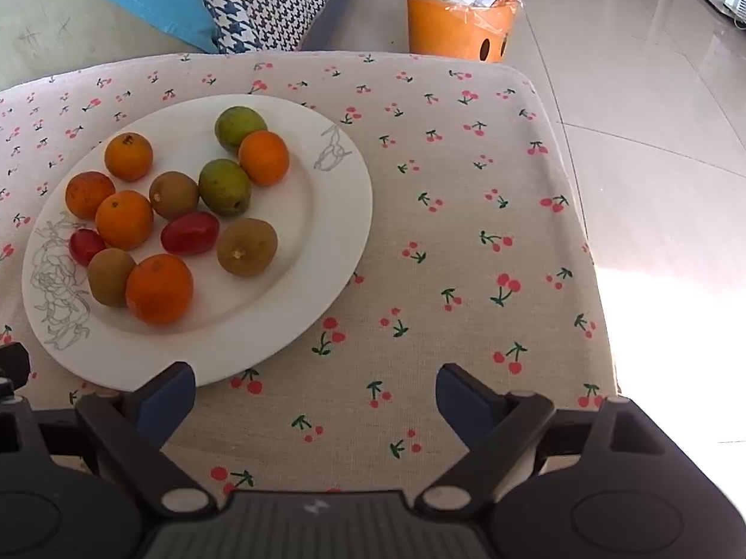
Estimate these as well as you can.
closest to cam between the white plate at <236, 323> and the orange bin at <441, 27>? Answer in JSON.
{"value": "white plate"}
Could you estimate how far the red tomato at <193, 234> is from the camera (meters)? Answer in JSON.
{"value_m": 0.215}
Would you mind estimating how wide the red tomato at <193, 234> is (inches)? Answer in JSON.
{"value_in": 0.8}
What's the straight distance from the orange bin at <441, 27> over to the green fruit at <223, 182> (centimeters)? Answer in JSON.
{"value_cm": 56.3}
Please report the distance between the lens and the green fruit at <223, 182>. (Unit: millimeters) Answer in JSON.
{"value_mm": 219}
